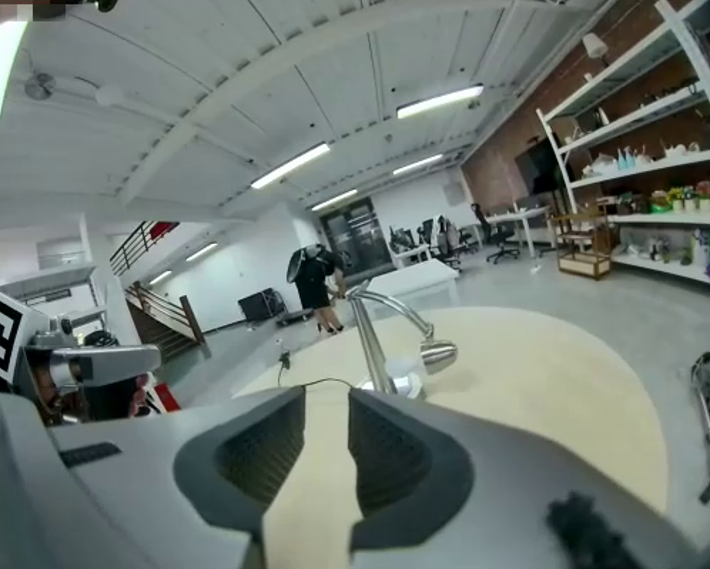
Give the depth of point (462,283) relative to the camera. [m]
3.571 m
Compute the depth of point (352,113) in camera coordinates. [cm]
259.2 cm
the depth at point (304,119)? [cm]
233.9 cm
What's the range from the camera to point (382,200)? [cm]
507.2 cm
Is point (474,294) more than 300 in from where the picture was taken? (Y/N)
N
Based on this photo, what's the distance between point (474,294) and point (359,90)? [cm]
309.4 cm
